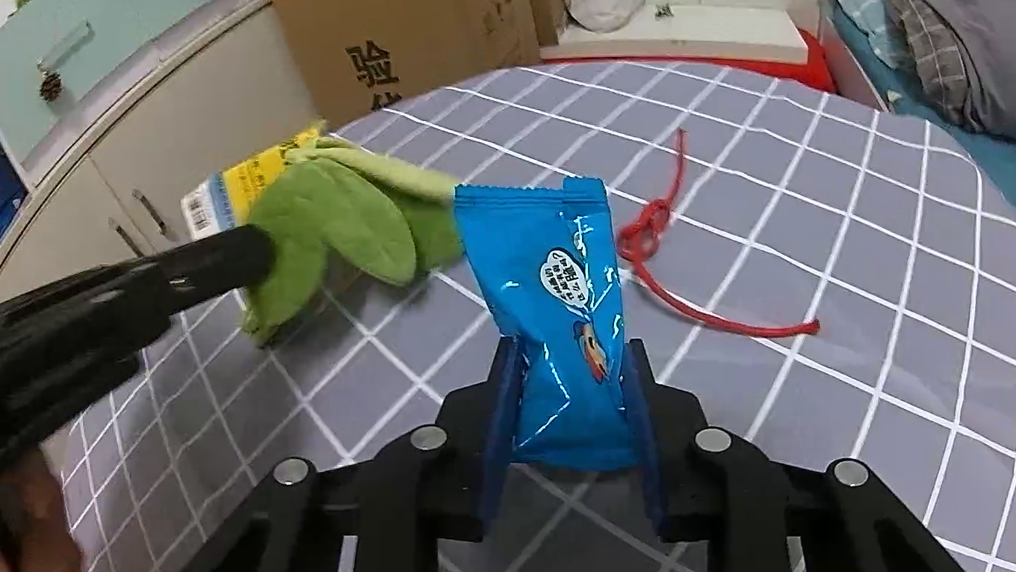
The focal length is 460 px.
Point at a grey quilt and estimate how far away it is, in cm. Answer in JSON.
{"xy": [816, 176], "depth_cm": 19.1}
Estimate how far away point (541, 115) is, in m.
0.256
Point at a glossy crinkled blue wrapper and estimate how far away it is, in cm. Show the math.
Position in the image: (538, 247)
Opposite edges: (528, 189), (572, 467)
Span in pixels = sqrt((572 - 528)^2 + (467 - 189)^2) = 281 px
True span ≈ 7.6 cm
Distance from the camera = focal length * true span / span in pixels = 460 * 7.6 / 281 = 12.4 cm
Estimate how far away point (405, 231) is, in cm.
17.0
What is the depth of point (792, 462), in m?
0.111
